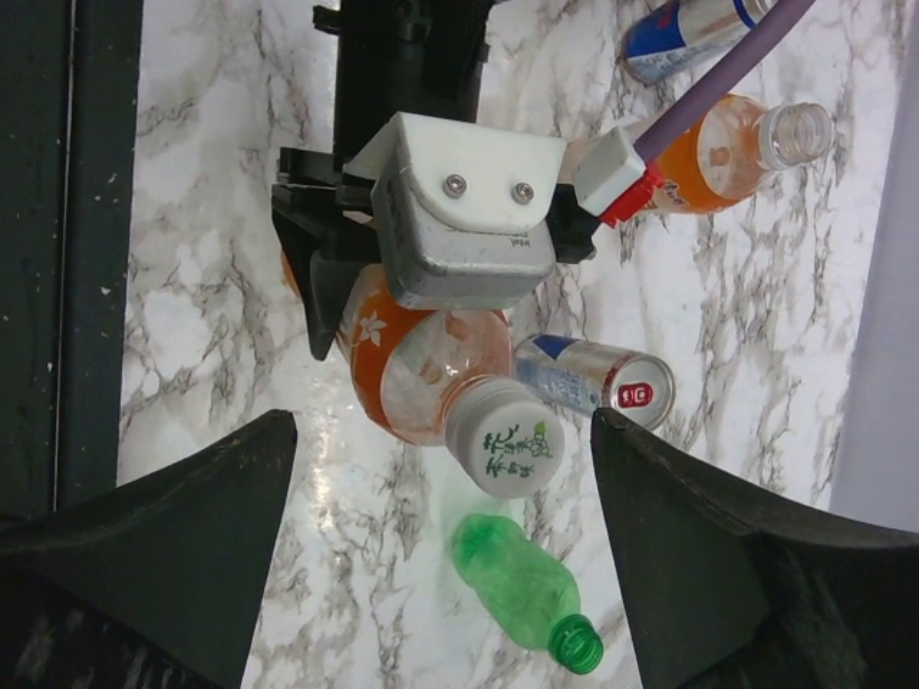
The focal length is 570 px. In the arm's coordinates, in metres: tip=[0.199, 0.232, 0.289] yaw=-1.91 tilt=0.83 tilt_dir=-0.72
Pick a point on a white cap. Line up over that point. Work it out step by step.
White cap: at (503, 434)
Spot straight below the gripper: (399, 395)
Error right in the picture ≈ 0.019 m
Error up in the picture ≈ -0.005 m
Picture right, in the arm's axes = (cos(yaw), sin(yaw)) = (cos(-1.91), sin(-1.91)) = (-0.333, -0.943)
Picture up, in the arm's axes = (-sin(yaw), cos(yaw)) = (0.943, -0.333)
Move = error right × picture right + error up × picture up = 0.019 × (-0.333, -0.943) + (-0.005) × (0.943, -0.333) = (-0.011, -0.016) m
Target = tip + move = (0.199, 0.232) + (-0.011, -0.016) = (0.188, 0.216) m
Distance to move = √((-0.011)² + (-0.016)²) = 0.019 m
Lined up already (within 0.02 m)? 0.019 < 0.02, so yes
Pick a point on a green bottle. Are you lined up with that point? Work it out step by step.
Green bottle: at (524, 587)
Spot straight below the gripper: (399, 395)
Error right in the picture ≈ 0.120 m
Error up in the picture ≈ -0.166 m
Picture right, in the arm's axes = (cos(yaw), sin(yaw)) = (cos(-1.91), sin(-1.91)) = (-0.333, -0.943)
Picture up, in the arm's axes = (-sin(yaw), cos(yaw)) = (0.943, -0.333)
Move = error right × picture right + error up × picture up = 0.120 × (-0.333, -0.943) + (-0.166) × (0.943, -0.333) = (-0.196, -0.058) m
Target = tip + move = (0.199, 0.232) + (-0.196, -0.058) = (0.003, 0.174) m
Distance to move = √((-0.196)² + (-0.058)²) = 0.204 m
Lined up (within 0.02 m)? 0.204 ≥ 0.02, so no
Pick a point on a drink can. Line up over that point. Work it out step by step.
Drink can: at (579, 373)
Spot straight below the gripper: (399, 395)
Error right in the picture ≈ 0.160 m
Error up in the picture ≈ -0.025 m (as if seen from straight overhead; perspective puts the point's pixel above the landing spot)
Picture right, in the arm's axes = (cos(yaw), sin(yaw)) = (cos(-1.91), sin(-1.91)) = (-0.333, -0.943)
Picture up, in the arm's axes = (-sin(yaw), cos(yaw)) = (0.943, -0.333)
Move = error right × picture right + error up × picture up = 0.160 × (-0.333, -0.943) + (-0.025) × (0.943, -0.333) = (-0.077, -0.143) m
Target = tip + move = (0.199, 0.232) + (-0.077, -0.143) = (0.122, 0.089) m
Distance to move = √((-0.077)² + (-0.143)²) = 0.162 m
Lined up already (within 0.02 m)? 0.162 ≥ 0.02, so no
